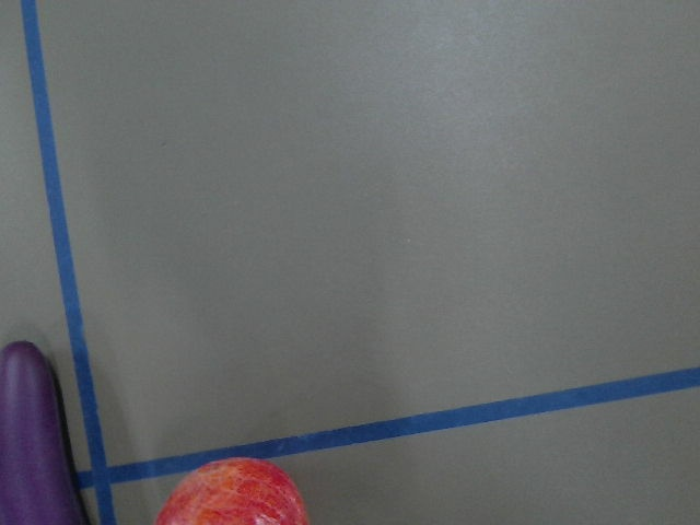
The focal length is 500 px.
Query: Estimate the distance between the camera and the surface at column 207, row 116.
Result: 30.5 cm
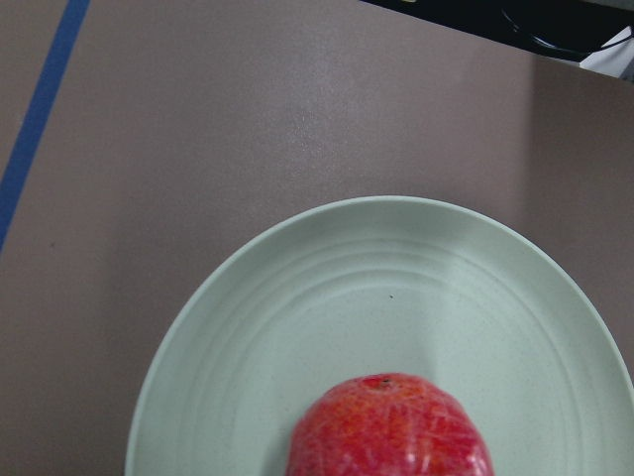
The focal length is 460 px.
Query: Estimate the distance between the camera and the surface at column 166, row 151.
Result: 22.9 cm
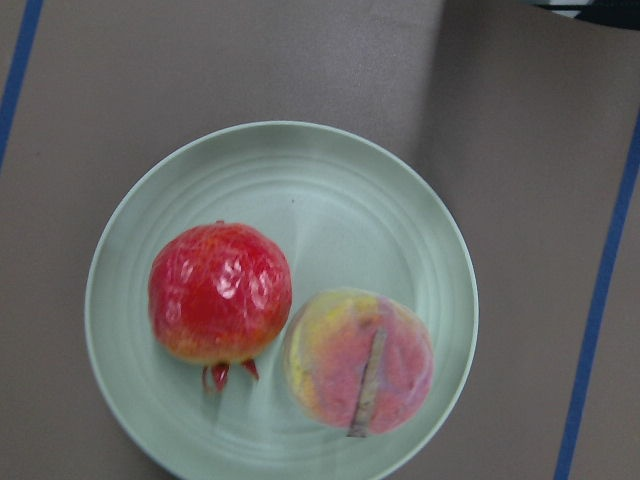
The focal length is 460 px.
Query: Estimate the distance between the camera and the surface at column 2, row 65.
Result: 28.3 cm
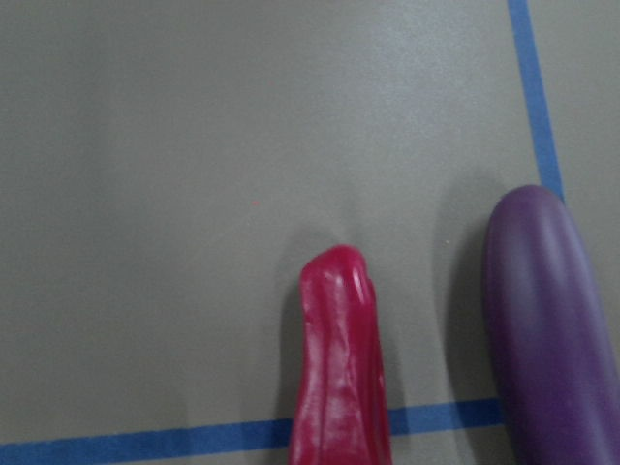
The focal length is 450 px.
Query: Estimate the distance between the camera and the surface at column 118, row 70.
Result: 18.5 cm
